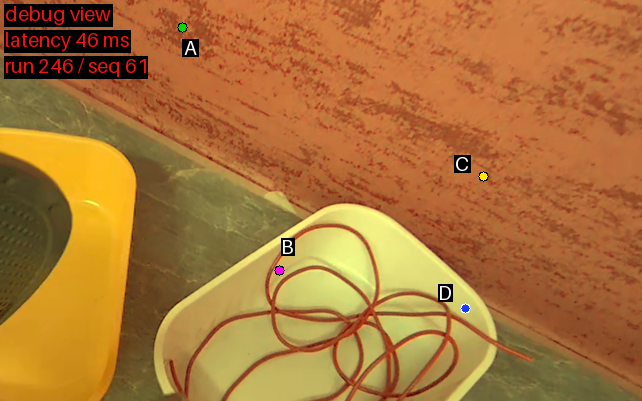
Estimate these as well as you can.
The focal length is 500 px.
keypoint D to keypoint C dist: 104 mm
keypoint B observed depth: 420 mm
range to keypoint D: 429 mm
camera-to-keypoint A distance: 475 mm
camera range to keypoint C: 468 mm
